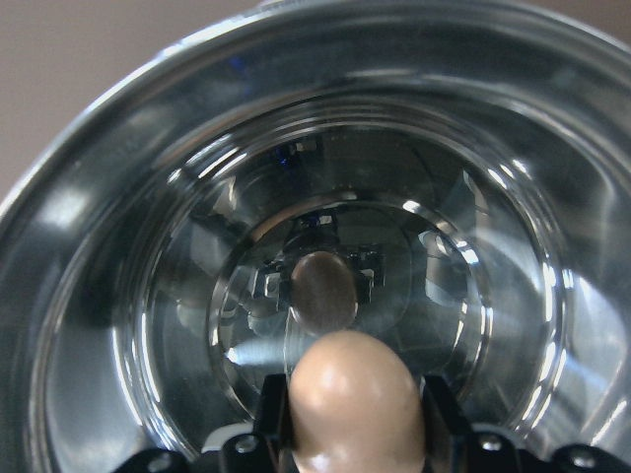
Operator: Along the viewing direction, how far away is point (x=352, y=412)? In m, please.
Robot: 0.139 m.
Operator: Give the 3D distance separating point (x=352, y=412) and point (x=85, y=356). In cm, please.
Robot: 9.8 cm.
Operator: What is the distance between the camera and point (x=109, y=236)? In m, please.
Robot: 0.152 m.
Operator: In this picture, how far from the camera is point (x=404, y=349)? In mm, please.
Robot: 227 mm.
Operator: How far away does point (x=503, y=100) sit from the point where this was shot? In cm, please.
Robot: 13.8 cm.
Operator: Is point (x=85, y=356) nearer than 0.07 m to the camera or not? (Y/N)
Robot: N.
